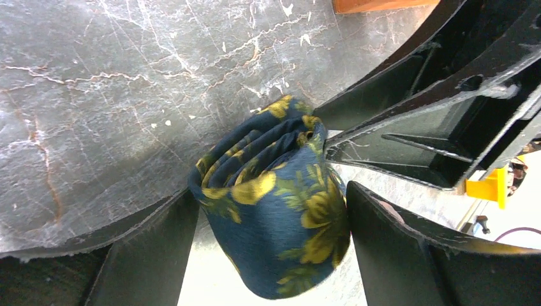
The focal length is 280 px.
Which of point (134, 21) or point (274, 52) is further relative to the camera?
point (274, 52)

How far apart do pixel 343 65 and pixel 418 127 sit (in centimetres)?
11.3

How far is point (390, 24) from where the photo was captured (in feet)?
0.96

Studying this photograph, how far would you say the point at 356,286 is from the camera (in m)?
0.27

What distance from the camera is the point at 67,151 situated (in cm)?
11.4

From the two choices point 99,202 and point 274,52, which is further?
point 274,52

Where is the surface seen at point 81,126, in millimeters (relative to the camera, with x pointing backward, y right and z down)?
(-117, -83, -12)

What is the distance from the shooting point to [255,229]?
108 mm

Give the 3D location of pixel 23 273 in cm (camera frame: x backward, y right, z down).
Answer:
(-4.6, -4.2, 2.0)

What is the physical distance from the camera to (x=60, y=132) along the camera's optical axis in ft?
0.37

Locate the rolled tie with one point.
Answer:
[281, 210]

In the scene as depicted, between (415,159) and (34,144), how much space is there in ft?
0.61

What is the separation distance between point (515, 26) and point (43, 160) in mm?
207

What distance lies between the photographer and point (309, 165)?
0.11 metres

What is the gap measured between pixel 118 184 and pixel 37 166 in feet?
0.10

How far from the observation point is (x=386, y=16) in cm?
28.7

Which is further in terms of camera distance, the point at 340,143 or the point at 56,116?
the point at 340,143

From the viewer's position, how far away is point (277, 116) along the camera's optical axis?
0.502ft
